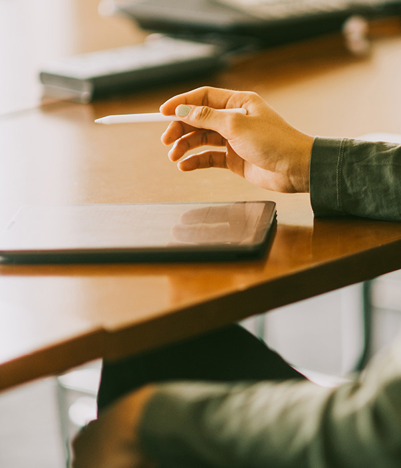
[INFO] viewer distance to the jacket cuff at (326,176): 1.11 metres
[INFO] d(the white stylus at (151,117), the jacket cuff at (326,176)): 0.20 metres
[INFO] camera depth of the white stylus at (151,117): 1.12 metres
[INFO] the white stylus at (151,117) estimated length: 0.16 metres
